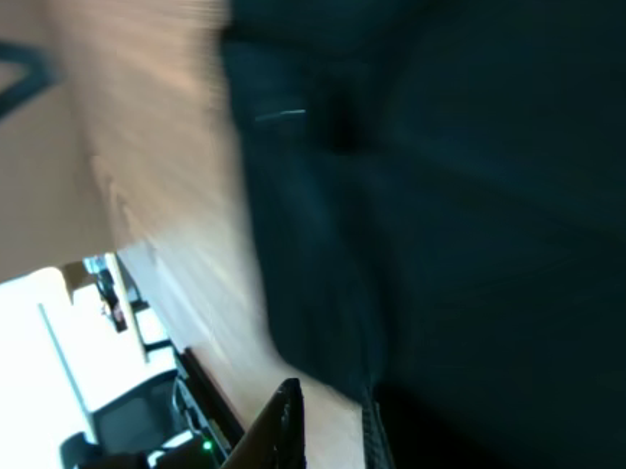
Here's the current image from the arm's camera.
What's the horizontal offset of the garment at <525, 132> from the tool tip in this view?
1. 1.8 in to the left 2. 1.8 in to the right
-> 2
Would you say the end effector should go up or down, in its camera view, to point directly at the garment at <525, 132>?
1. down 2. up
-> 2
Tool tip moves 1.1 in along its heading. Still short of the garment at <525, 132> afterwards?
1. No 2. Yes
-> 2
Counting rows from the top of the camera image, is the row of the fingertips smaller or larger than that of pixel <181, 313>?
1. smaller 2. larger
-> 2
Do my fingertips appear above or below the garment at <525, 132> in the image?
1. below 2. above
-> 1
